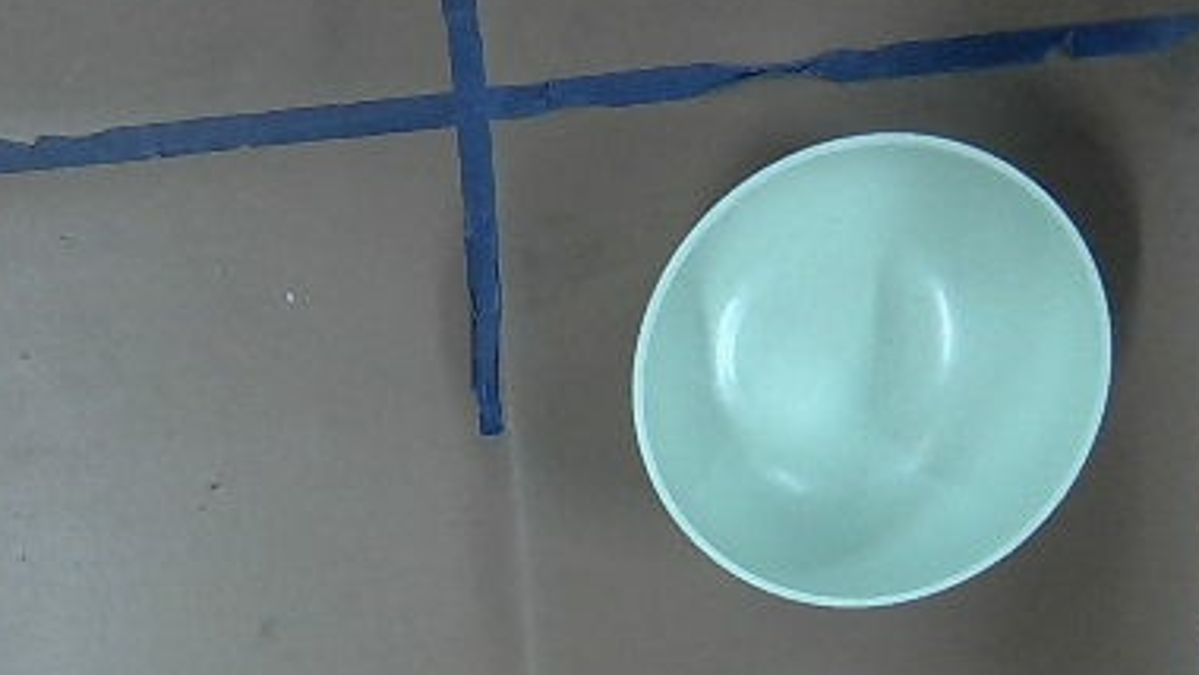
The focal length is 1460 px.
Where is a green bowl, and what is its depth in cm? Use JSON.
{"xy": [872, 339], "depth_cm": 45.6}
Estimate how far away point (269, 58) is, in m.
0.436
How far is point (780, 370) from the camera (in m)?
0.459
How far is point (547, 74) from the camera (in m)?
0.438
